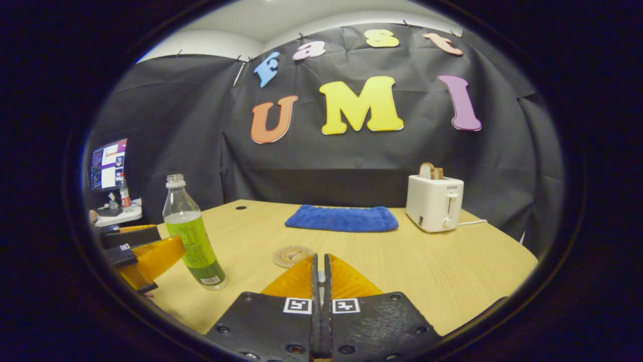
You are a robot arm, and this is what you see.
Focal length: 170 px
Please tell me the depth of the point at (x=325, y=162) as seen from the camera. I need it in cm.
70.5
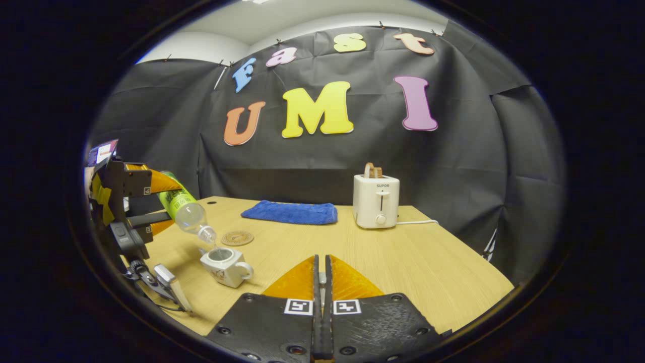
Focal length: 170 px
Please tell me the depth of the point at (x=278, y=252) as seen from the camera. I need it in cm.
32.6
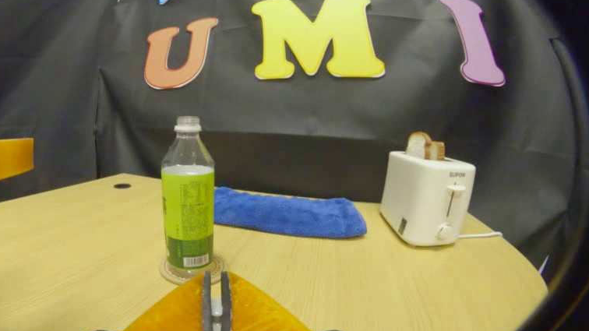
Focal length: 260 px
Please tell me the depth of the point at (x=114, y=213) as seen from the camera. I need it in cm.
42.3
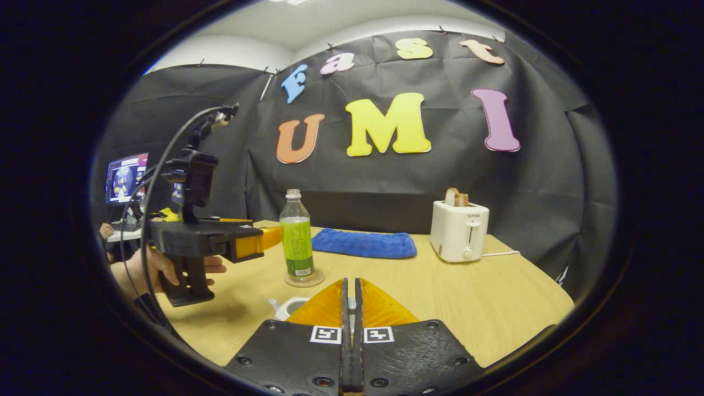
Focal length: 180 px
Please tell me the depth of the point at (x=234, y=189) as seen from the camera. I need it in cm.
90.9
